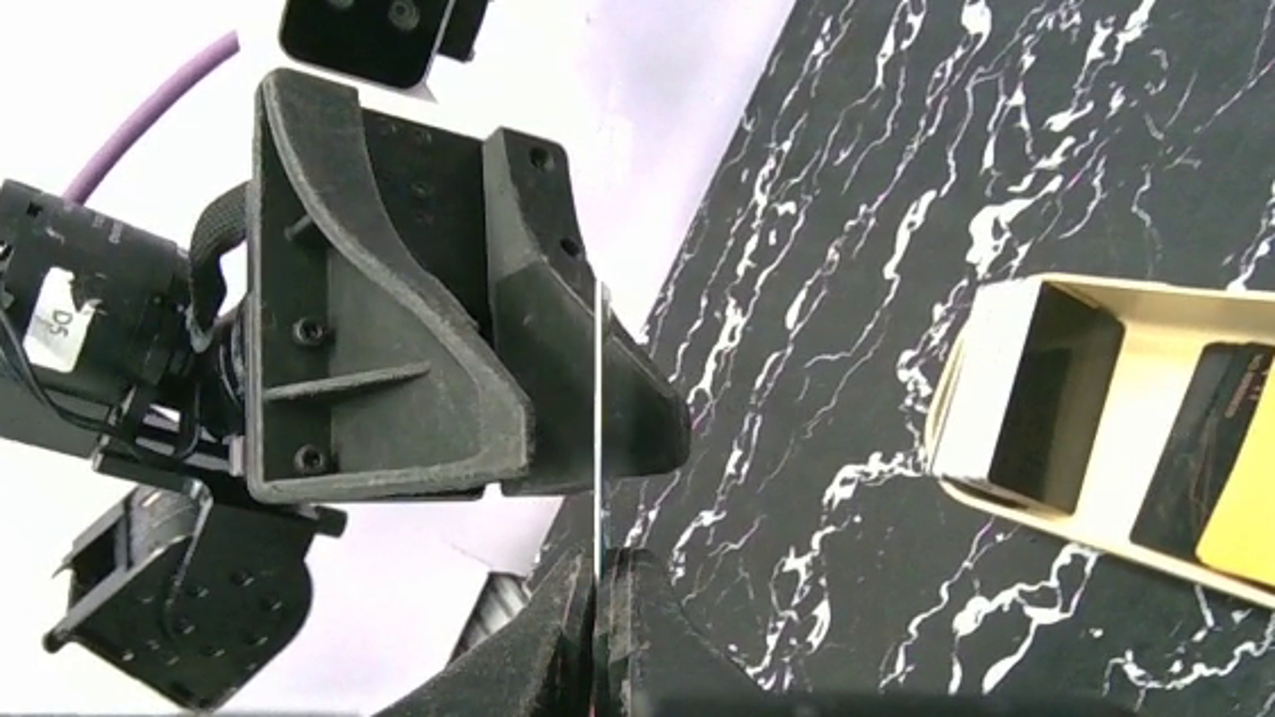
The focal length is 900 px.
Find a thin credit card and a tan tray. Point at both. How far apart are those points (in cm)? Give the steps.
Thin credit card: at (1221, 398), depth ≈ 33.7 cm
Tan tray: at (1171, 323), depth ≈ 35.4 cm
Gap in the image plane ≈ 3.2 cm
Depth gap = 35.4 - 33.7 = 1.7 cm
Distance = √(gap in the image plane² + depth gap²) = √(3.2² + 1.7²) = 3.6 cm
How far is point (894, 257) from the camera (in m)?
0.497
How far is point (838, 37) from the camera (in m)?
0.587
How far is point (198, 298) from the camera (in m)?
0.262
